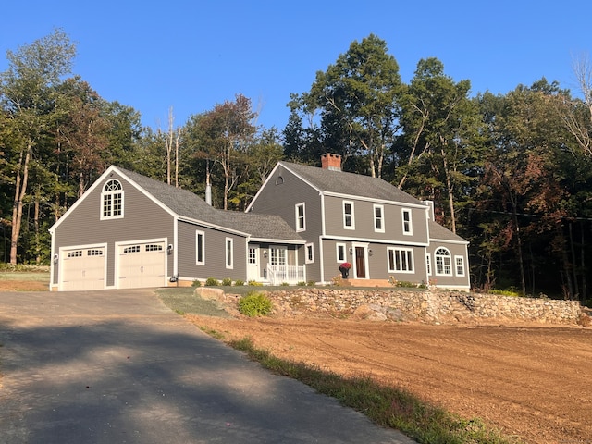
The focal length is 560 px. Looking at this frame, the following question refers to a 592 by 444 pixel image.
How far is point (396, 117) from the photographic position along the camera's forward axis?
180ft

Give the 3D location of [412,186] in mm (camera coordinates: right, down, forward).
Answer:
(10889, -3340, 52938)

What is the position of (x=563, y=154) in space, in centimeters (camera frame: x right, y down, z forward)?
(1996, -507, 4206)

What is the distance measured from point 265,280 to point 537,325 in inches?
569

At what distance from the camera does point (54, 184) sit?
42656 millimetres

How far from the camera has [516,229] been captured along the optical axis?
4522cm

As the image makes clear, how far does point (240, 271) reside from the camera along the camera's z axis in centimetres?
2998

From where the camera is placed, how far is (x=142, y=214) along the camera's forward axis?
26.4 m

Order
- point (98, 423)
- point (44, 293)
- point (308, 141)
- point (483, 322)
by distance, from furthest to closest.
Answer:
point (308, 141) → point (483, 322) → point (44, 293) → point (98, 423)

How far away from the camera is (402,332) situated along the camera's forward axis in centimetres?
1959

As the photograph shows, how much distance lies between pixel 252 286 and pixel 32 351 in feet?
50.5

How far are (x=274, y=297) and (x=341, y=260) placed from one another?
35.4ft

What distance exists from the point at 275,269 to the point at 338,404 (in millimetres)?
24156

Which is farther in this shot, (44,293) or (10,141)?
(10,141)

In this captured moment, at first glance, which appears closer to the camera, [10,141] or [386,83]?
[10,141]

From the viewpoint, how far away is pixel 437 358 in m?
13.8

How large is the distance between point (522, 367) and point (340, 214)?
2029 cm

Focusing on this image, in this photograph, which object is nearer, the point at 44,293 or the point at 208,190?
the point at 44,293

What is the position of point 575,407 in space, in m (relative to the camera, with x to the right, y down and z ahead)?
(4.34, 2.88, 8.76)

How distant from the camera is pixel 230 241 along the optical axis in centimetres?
2969

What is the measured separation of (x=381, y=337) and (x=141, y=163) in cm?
3805

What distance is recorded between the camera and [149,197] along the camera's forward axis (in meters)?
26.5

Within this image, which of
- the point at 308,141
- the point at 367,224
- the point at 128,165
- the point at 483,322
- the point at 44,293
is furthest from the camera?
the point at 308,141
